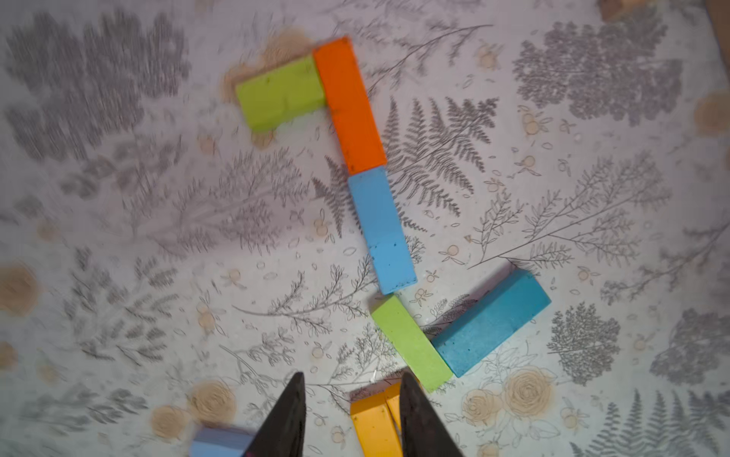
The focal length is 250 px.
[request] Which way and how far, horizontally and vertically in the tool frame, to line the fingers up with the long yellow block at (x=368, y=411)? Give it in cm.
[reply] right: 1.1cm and down: 11.3cm
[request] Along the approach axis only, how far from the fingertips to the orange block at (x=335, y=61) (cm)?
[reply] ~15.5cm
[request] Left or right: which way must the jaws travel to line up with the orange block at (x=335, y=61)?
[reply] left
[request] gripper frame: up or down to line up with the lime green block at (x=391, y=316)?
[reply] down
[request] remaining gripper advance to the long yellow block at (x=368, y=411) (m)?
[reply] ~0.056m
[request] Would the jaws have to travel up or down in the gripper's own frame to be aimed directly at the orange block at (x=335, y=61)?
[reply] up
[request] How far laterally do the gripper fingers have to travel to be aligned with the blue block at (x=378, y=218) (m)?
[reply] right: 0.017m
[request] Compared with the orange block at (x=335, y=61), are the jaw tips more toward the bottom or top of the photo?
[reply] bottom
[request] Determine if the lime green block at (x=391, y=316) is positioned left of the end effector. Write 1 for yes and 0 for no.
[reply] 0
